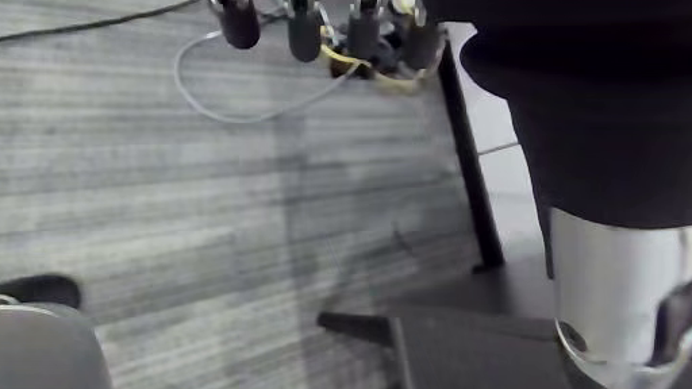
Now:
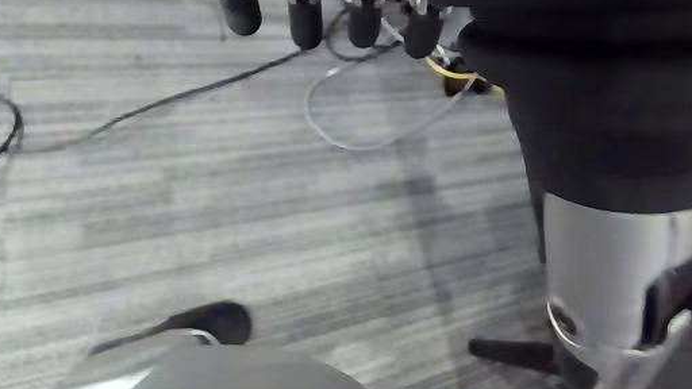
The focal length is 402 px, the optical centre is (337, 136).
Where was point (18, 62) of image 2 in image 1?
out of view
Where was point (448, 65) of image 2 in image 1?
[335, 47]
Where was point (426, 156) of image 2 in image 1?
[303, 134]
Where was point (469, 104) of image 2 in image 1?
[352, 88]
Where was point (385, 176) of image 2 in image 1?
[258, 151]
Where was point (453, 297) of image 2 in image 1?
[309, 272]
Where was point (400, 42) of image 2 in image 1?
[291, 14]
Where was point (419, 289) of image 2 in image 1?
[277, 264]
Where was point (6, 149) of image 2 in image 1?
out of view
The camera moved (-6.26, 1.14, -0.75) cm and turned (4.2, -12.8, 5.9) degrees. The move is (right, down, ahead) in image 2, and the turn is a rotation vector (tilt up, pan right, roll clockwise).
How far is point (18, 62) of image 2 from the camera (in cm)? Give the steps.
Match in image 1: out of view, so can't triangulate
Depth by eye ≈ 58.2 cm
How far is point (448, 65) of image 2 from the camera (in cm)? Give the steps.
Match in image 1: (335, 47)
Lens distortion: small
Without the rotation = (335, 47) rotated by (-4.2, 12.8, -5.9) degrees = (418, 72)
Shift in x = 418 − 448 = -30 px
Pixels from centre = 418 − 337 = 81 px
Depth = (focal length × move right − pixels from centre × move ahead) ÷ shift = (402 × (-6.26) − 81 × (-0.75)) ÷ (-30) = (-2516.52 − (-60.75)) ÷ (-30) = -2455.77 ÷ (-30) = 81.9 cm
